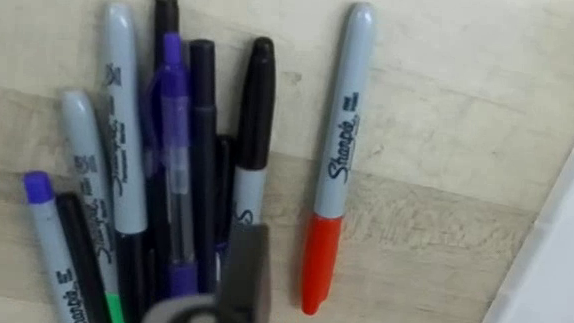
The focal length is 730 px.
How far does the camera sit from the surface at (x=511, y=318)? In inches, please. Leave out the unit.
13.4
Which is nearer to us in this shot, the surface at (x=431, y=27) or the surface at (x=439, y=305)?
surface at (x=431, y=27)
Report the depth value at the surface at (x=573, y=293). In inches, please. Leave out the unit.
13.3
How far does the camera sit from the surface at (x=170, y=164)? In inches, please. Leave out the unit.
10.6
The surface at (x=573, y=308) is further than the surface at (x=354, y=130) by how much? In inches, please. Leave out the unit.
2.4
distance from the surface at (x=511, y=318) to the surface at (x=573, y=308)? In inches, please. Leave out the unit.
1.2
